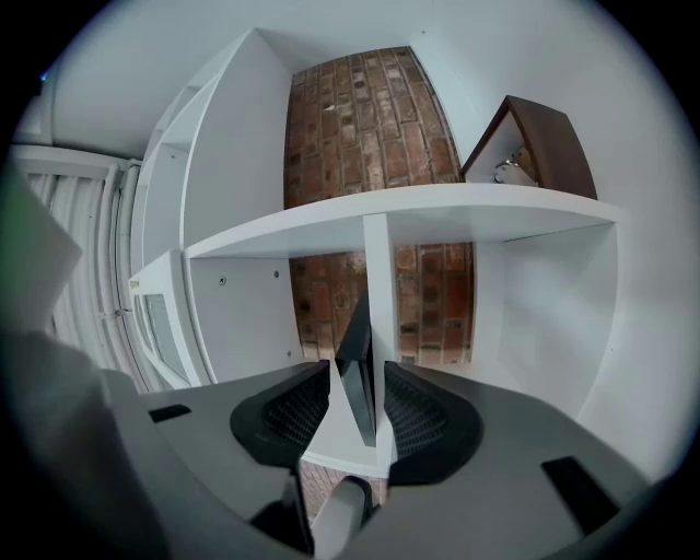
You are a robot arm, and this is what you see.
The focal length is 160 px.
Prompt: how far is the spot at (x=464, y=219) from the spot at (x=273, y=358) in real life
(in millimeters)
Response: 375 mm.

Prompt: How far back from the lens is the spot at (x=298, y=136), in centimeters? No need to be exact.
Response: 42 cm.

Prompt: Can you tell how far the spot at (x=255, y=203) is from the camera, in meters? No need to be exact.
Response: 0.29 m.

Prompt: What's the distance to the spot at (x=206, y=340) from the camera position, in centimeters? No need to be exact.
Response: 17 cm.

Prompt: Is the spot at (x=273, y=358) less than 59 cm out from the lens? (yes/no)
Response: Yes.

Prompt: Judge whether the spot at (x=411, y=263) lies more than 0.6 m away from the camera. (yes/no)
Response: No.

